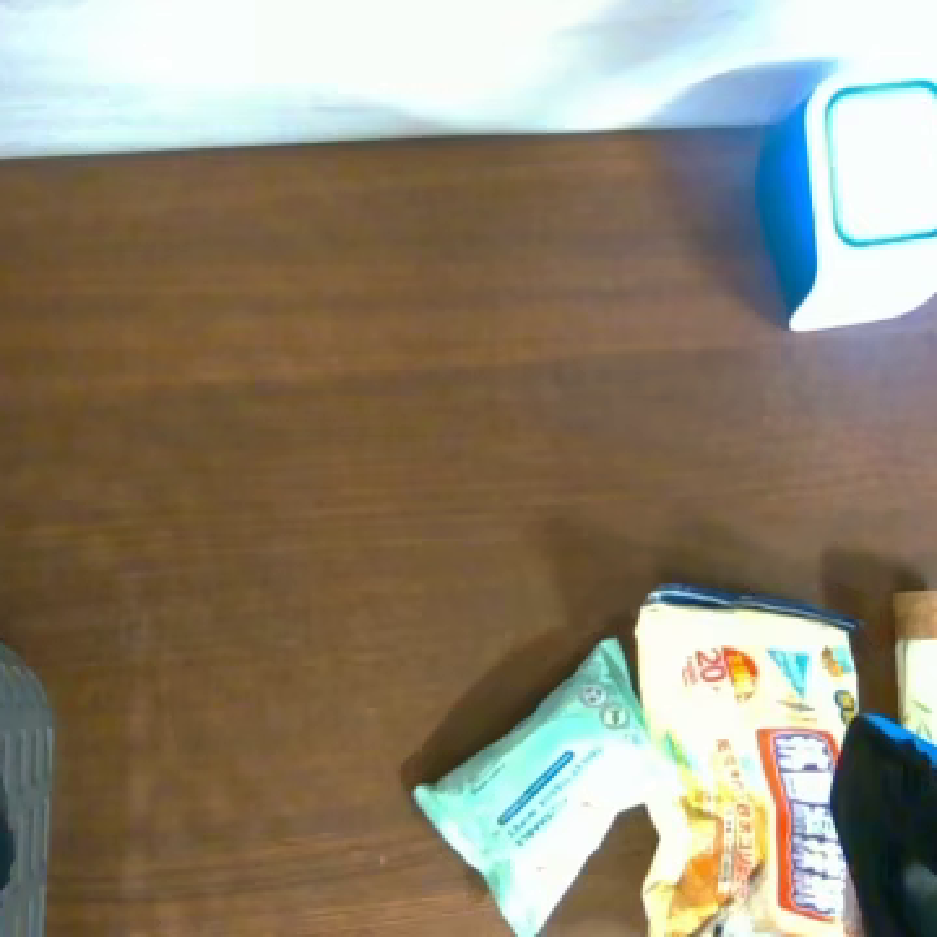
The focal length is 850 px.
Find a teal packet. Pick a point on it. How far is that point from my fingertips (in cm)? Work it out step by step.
Where the fingertips would meet: pixel (417, 769), depth ≈ 9.5 cm
Teal packet: pixel (521, 808), depth ≈ 41.3 cm
Forward = object depth - fingertip depth = 41.3 - 9.5 = 31.8 cm
Right of the fingertips ≈ 4.8 cm
Down from the fingertips ≈ 13.1 cm
Distance = sqrt(forward^2 + right^2 + down^2) = sqrt(31.8^2 + 4.8^2 + 13.1^2) = 34.7 cm
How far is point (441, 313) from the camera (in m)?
0.499
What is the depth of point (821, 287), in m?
0.468
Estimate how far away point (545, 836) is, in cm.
40.9
